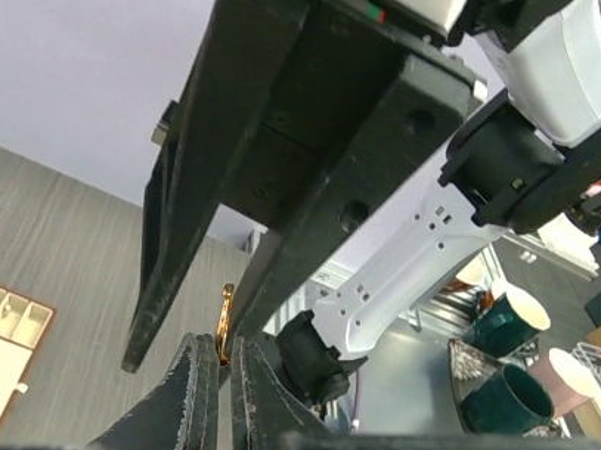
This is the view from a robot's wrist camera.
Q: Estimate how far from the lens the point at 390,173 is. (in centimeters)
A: Roughly 17.1 cm from the viewpoint.
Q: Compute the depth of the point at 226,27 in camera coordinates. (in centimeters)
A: 15.3 cm, roughly.
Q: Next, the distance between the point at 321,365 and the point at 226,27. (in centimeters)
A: About 47.1 cm, straight-line.
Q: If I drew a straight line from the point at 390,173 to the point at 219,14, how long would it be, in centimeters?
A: Around 6.4 cm, point to point.
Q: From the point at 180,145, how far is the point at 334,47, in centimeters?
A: The distance is about 5.1 cm.
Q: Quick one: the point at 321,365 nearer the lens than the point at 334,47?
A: no
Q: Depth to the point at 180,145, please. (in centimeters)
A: Depth: 16.9 cm.
